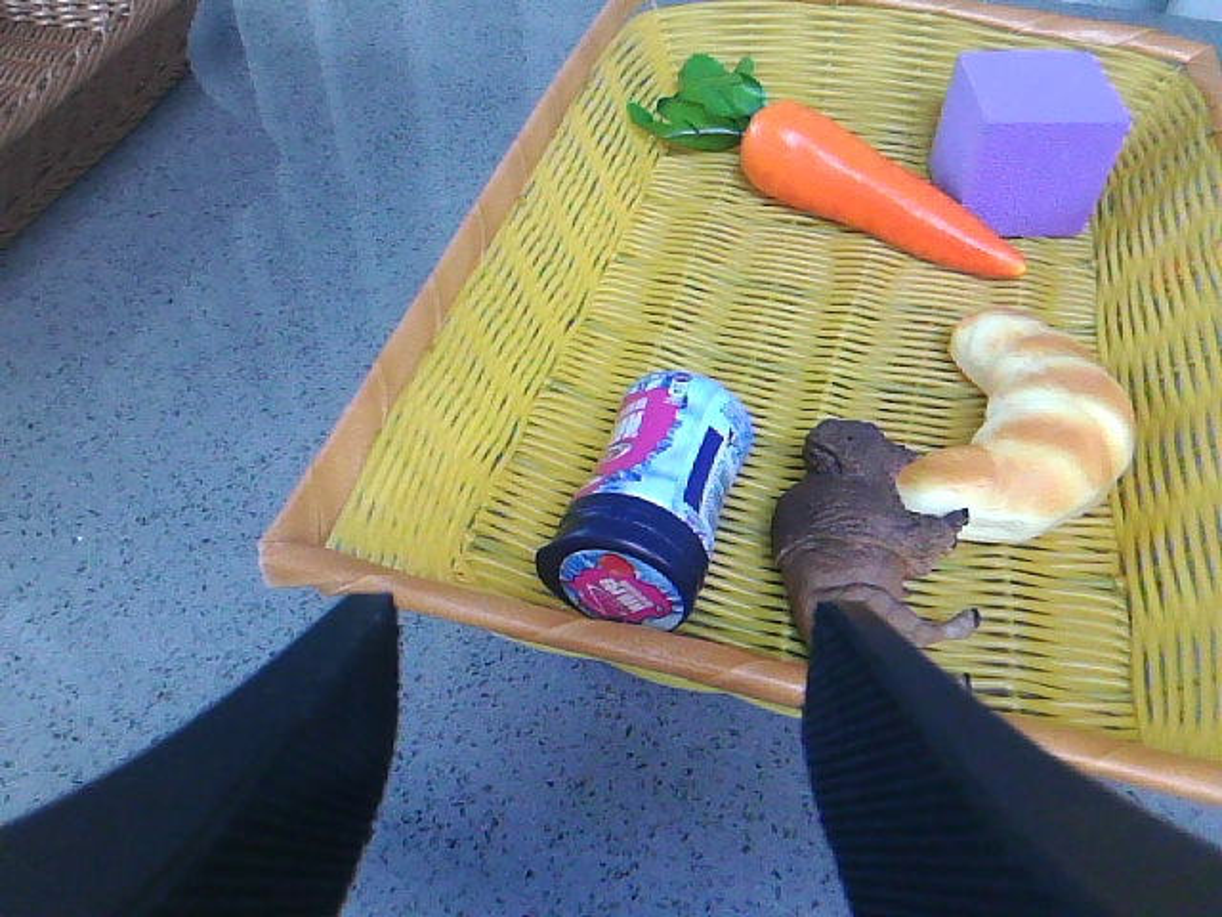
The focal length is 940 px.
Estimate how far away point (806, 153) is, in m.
0.429
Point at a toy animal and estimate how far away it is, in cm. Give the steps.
Location: (862, 528)
Opposite edges: (773, 550), (964, 519)
Size in pixels = sqrt((964 - 773)^2 + (550 - 519)^2) = 193 px
Real size: about 6.2 cm
Depth = focal length * real size / size in pixels = 940 * 6.2 / 193 = 30.2 cm
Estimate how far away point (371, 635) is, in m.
0.101
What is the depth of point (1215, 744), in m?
0.255
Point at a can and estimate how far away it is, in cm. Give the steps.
Location: (659, 486)
Opposite edges: (597, 468), (714, 533)
Size in pixels = sqrt((714 - 597)^2 + (533 - 468)^2) = 134 px
Real size: about 4.1 cm
Depth = focal length * real size / size in pixels = 940 * 4.1 / 134 = 28.8 cm
